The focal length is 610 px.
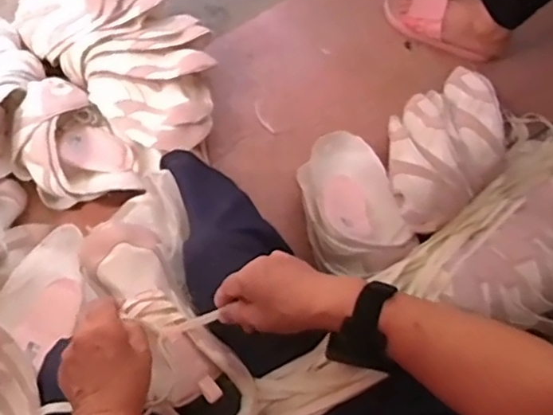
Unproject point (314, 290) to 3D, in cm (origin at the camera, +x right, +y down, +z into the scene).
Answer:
(3.1, 6.9, 51.0)

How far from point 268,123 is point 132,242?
0.541m

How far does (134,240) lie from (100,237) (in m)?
0.036

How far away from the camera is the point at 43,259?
0.825 metres

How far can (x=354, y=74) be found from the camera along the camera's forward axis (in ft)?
3.852

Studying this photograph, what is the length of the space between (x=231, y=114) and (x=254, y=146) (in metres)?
0.075

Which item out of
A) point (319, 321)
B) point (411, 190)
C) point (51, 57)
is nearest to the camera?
point (319, 321)

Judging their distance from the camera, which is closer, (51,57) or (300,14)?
(51,57)

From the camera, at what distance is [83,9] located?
1012 millimetres

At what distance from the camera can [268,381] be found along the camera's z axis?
58.5 centimetres

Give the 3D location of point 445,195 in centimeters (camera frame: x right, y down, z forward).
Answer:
(26.2, -1.9, 96.0)

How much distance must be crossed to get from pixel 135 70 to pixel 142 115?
8.4cm

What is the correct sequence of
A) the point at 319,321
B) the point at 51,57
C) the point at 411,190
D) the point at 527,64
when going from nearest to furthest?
the point at 319,321
the point at 411,190
the point at 51,57
the point at 527,64

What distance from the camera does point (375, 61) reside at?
1189mm

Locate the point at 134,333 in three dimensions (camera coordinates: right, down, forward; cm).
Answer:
(-12.5, 11.0, 53.0)

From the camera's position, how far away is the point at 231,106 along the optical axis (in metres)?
1.122

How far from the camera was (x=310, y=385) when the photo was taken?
553 millimetres

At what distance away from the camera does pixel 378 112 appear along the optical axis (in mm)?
1151

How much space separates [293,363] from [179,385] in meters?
0.108

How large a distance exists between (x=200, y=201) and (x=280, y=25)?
1.897 ft

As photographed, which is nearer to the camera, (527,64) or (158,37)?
(158,37)

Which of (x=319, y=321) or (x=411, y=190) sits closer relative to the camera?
(x=319, y=321)

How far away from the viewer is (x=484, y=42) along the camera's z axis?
1.157 metres
